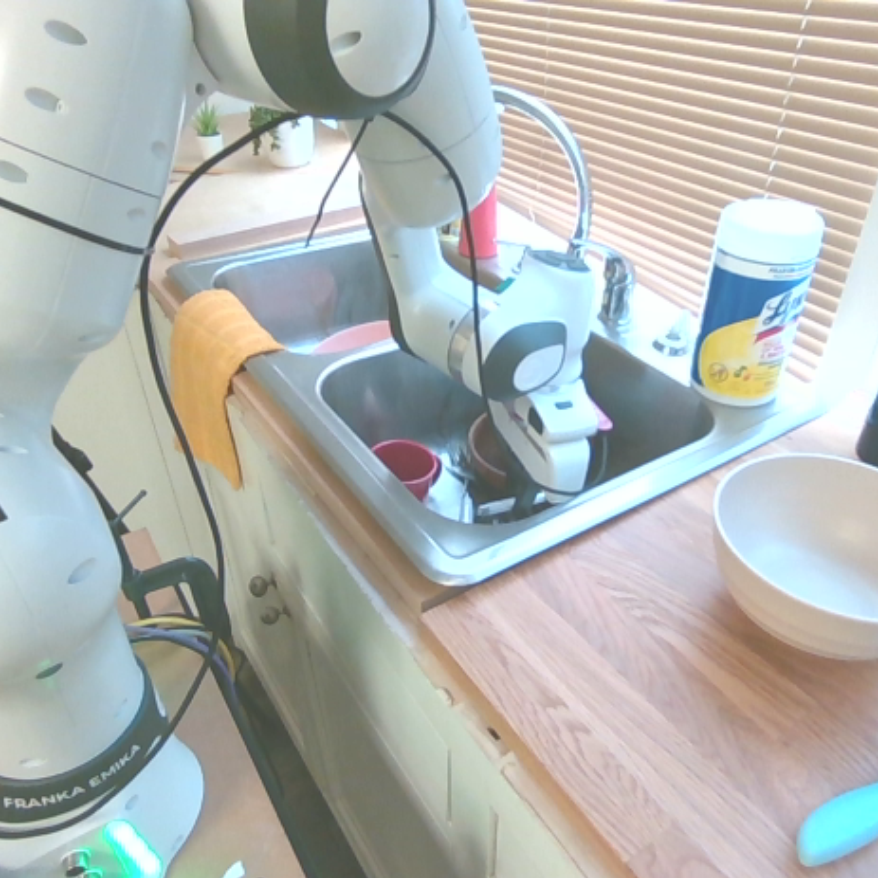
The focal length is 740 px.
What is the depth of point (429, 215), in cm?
55.0
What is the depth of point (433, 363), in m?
0.753
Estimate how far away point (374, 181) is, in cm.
54.5
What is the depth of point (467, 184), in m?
0.532
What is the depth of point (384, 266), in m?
0.709
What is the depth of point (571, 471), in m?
0.802
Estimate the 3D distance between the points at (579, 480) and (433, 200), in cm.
38.1
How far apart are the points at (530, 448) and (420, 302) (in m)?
0.220
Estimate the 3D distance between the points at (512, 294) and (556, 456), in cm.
18.0
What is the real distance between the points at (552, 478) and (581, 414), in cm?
7.6
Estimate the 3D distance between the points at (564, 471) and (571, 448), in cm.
2.6
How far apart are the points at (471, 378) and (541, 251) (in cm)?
15.0
